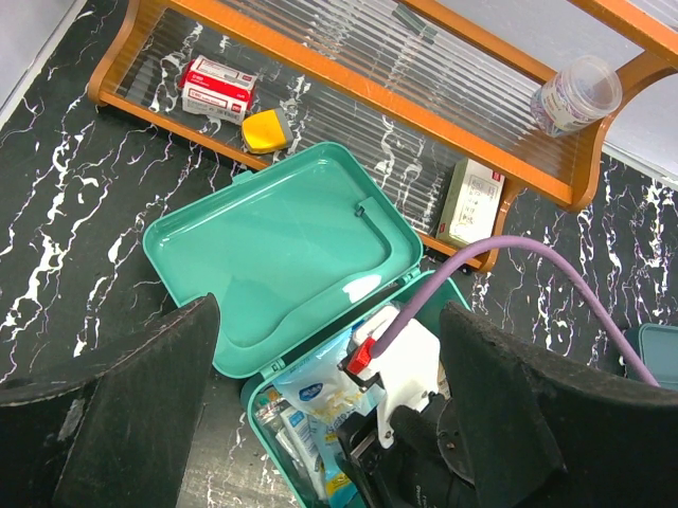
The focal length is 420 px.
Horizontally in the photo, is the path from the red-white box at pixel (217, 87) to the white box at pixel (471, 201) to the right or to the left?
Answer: right
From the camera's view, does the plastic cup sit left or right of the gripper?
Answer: right
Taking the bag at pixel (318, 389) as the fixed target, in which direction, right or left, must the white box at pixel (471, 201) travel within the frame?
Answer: left
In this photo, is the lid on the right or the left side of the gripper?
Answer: left
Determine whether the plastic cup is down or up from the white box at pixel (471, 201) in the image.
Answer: up
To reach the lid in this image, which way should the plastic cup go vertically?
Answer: down
